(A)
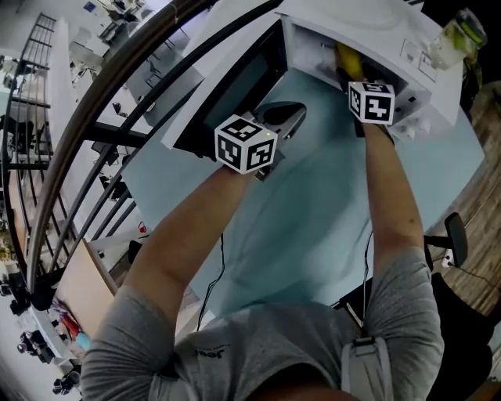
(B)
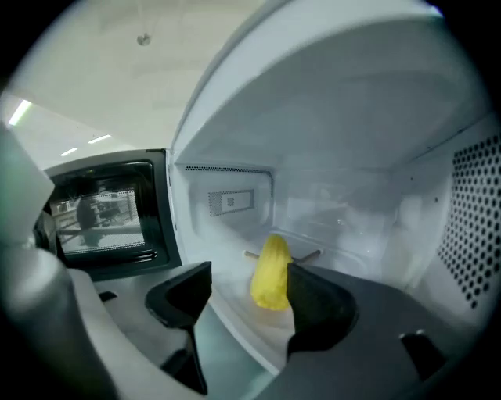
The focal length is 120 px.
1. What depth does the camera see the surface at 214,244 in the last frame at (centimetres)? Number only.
22.1
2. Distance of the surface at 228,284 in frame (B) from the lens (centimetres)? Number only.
16.3
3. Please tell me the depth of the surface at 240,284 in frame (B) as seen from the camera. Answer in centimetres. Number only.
16.6
